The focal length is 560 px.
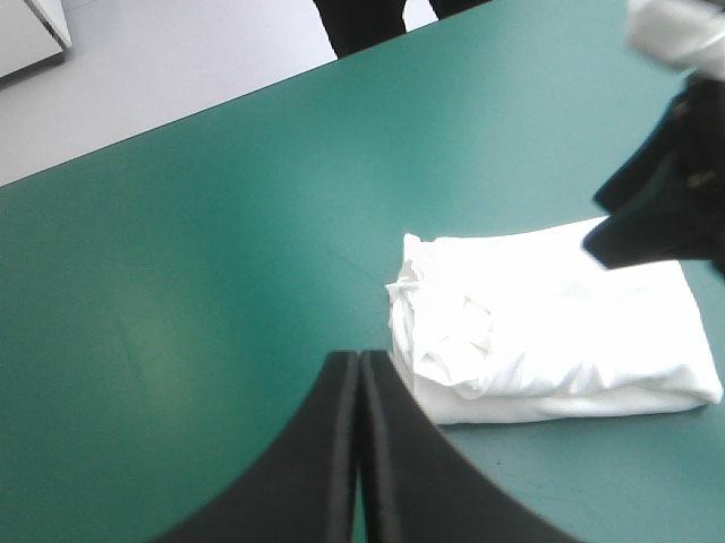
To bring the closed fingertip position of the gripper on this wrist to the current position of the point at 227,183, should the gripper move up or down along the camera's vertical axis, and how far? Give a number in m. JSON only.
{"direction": "up", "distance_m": 0.095}

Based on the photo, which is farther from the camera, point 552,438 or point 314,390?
point 552,438

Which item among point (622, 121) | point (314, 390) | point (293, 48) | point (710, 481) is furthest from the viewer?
point (293, 48)

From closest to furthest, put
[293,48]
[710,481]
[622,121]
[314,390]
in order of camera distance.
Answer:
1. [314,390]
2. [710,481]
3. [622,121]
4. [293,48]

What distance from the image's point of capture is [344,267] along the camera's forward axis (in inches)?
20.33

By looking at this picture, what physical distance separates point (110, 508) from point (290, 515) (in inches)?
18.30

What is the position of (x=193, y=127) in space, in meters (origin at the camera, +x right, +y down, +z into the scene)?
(-0.188, -0.133, 0.641)

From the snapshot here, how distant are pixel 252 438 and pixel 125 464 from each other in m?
0.11

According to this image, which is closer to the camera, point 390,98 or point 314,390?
point 314,390

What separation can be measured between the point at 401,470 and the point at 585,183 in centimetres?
49.3

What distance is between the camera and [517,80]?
0.59 m

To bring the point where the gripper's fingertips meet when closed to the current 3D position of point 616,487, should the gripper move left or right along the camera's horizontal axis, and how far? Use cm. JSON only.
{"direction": "right", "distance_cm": 17.8}

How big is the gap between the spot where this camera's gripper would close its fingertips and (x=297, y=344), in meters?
0.38

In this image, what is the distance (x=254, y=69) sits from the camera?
6.233ft

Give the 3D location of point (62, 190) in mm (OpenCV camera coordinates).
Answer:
(-327, -59, 628)

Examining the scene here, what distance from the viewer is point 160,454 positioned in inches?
18.21

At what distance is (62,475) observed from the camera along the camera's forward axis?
0.47 metres

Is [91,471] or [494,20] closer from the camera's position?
[91,471]

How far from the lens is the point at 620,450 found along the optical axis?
404 millimetres

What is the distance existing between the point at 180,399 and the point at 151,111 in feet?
5.34

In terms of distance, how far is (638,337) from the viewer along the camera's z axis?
43.8cm

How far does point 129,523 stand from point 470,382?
0.29m

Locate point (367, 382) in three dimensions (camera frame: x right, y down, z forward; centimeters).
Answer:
(0.2, 2.5, 10.0)

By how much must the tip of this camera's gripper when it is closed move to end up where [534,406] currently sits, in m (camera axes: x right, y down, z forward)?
(0.131, 0.091, 0.304)

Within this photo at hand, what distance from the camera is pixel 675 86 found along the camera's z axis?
54.9cm

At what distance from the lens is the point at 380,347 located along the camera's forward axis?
47.3 cm

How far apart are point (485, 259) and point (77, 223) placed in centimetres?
42.6
